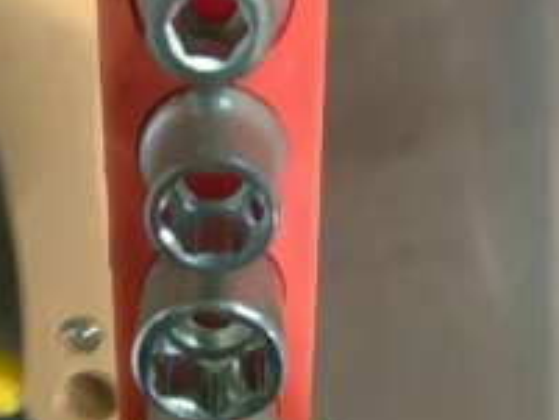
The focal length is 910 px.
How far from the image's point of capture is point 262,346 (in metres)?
0.071

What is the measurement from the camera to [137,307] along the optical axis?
0.076 m

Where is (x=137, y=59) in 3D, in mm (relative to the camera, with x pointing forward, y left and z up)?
(69, 11, 12)

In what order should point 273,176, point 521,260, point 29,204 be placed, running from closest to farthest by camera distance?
point 273,176 < point 29,204 < point 521,260

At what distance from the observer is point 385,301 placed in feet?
0.577

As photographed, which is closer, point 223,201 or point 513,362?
point 223,201

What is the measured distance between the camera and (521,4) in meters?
0.152

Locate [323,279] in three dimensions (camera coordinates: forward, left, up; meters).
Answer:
(0.175, -0.008, -0.013)

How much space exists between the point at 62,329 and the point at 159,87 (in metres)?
0.095

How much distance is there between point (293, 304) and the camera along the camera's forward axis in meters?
0.075

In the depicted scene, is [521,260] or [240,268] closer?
[240,268]

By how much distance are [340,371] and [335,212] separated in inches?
1.36

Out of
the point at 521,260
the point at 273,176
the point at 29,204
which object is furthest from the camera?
the point at 521,260

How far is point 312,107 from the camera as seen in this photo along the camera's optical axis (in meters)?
0.071

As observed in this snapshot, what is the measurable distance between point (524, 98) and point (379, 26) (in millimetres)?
28

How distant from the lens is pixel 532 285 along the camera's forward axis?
173 millimetres

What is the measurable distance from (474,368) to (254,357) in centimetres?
11.8

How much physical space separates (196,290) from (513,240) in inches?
4.32

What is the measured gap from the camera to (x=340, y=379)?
18.4 cm

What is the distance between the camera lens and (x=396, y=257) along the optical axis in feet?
0.565

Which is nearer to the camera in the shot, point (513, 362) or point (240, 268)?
point (240, 268)

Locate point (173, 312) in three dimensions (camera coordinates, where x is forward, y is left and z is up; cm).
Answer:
(7.1, 0.8, -0.8)
